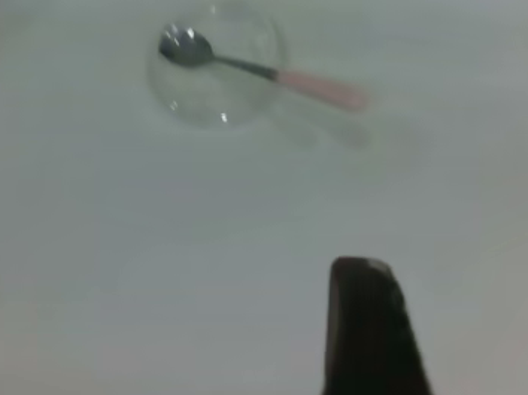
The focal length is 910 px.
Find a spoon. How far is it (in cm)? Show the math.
Location: (184, 46)
Endpoints: (160, 38), (363, 106)
Apparent size = sqrt((363 - 160)**2 + (106 - 38)**2) = 214 px
Actual size ~ 13.2 cm
Depth = focal length * actual size / apparent size = 910 * 13.2 / 214 = 56.1 cm
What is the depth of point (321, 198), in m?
0.502
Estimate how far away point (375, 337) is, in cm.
10.1
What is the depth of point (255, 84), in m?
0.544
